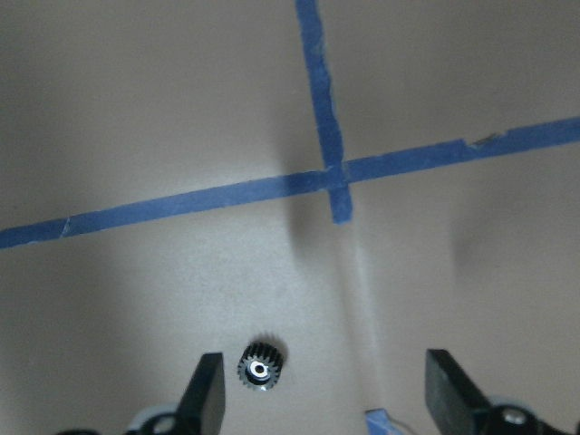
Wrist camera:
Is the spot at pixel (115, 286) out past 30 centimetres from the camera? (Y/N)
N
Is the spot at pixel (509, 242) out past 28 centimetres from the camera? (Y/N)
N
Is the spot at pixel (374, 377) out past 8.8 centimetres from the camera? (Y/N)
Y
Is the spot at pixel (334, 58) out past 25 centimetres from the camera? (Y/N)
N
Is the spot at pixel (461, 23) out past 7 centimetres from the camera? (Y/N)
Y
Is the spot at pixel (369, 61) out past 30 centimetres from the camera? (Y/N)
N
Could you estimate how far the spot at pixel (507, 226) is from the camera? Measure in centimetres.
18.3 centimetres
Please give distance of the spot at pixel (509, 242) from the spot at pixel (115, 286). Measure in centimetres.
19.4 centimetres
